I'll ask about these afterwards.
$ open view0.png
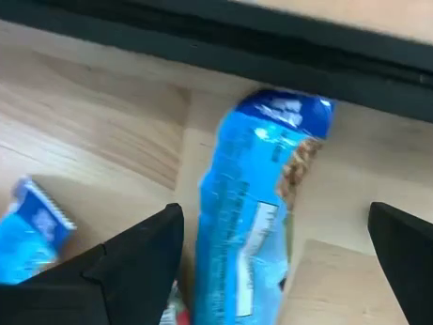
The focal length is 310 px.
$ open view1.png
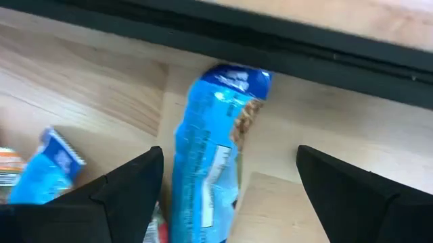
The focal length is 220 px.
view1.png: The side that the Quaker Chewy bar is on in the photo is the left.
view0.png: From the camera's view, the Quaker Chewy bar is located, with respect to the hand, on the left.
